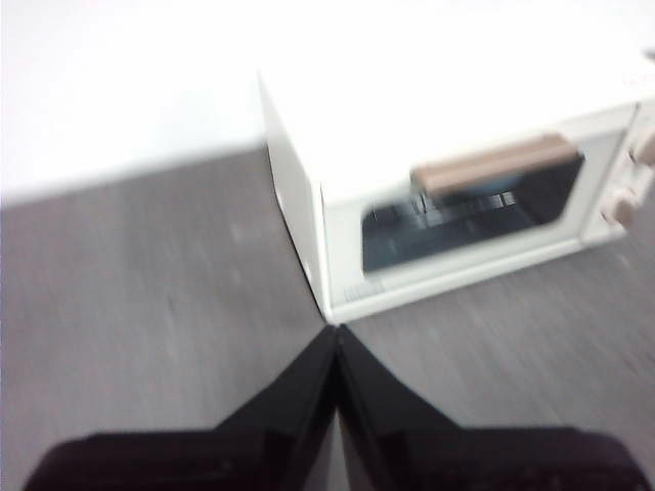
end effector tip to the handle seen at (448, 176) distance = 26 centimetres
